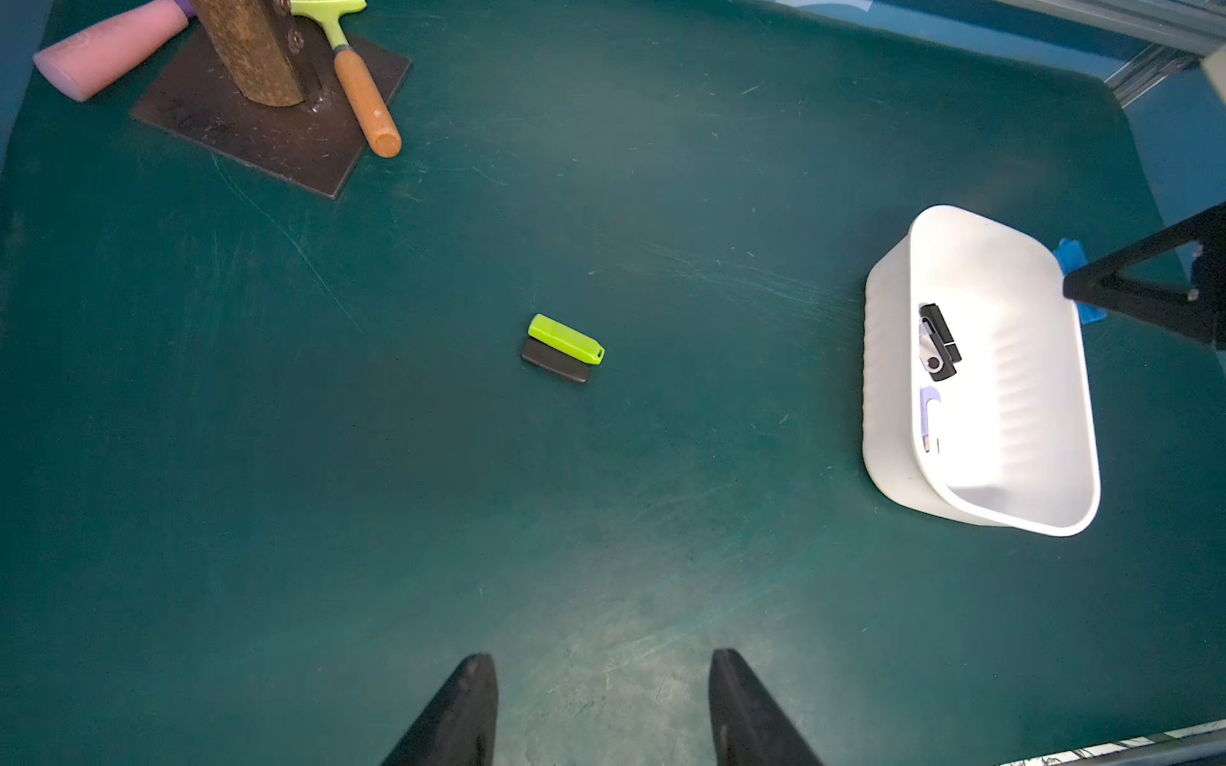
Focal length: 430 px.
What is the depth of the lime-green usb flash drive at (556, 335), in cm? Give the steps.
Physical size ≈ 5.6 cm
Opposite edges: (530, 323), (602, 357)
Size in pixels = √((602 − 530)² + (357 − 323)²) = 80 px
Distance from the camera = focal length × physical size / size in pixels = 430 × 5.6 / 80 = 30.1 cm
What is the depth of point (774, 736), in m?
0.066
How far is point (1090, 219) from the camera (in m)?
0.478
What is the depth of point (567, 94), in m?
0.380
